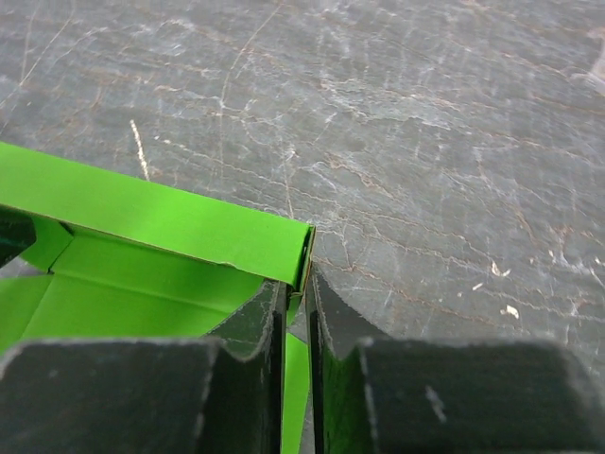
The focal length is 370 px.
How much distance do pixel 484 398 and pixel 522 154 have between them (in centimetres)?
27.8

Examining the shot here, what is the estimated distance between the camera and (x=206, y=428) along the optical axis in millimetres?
38

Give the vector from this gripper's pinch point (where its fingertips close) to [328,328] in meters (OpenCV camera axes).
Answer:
(0.009, 0.005, -0.065)

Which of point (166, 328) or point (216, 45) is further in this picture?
point (216, 45)

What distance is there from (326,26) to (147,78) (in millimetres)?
142

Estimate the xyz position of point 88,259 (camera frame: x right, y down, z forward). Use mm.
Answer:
(-109, 16, 188)

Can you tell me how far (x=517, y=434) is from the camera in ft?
0.096

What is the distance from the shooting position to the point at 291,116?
0.813 ft

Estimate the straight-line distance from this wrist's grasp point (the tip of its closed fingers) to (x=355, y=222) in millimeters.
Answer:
83

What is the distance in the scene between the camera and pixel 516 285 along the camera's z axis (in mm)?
218

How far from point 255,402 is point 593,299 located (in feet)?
0.812

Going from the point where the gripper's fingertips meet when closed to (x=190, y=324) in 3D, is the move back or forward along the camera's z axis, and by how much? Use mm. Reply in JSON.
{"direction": "forward", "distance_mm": 34}

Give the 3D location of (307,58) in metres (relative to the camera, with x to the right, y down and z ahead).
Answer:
(0.005, -0.125, 0.272)

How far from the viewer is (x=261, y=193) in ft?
0.727

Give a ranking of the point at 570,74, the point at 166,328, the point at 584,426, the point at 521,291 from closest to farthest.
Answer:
the point at 584,426 → the point at 166,328 → the point at 521,291 → the point at 570,74

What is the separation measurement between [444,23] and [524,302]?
0.237m

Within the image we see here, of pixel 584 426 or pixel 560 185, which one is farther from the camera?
pixel 560 185

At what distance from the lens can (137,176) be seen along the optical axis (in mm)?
216

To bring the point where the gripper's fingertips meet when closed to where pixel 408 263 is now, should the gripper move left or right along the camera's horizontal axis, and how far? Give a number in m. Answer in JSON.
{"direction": "right", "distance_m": 0.065}

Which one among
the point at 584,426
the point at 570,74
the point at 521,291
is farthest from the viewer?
the point at 570,74

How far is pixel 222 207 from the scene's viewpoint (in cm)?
12.8

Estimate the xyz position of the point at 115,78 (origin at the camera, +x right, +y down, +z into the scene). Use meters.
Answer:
(-0.123, -0.099, 0.243)

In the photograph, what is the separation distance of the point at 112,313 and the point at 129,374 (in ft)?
0.557

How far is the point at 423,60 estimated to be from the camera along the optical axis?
28.7cm

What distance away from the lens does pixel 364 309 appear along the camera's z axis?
0.200 metres

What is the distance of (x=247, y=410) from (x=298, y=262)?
0.072 metres
